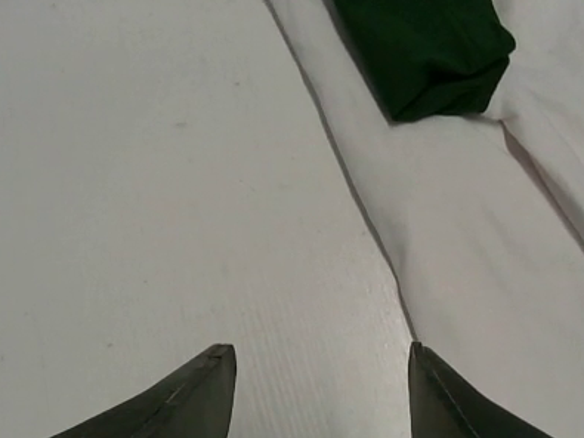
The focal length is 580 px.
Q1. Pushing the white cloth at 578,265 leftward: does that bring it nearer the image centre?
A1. Yes

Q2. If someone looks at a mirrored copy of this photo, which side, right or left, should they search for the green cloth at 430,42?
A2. Left

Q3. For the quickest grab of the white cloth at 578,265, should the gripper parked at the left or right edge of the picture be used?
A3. Right

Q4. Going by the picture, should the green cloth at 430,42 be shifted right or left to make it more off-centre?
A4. Right

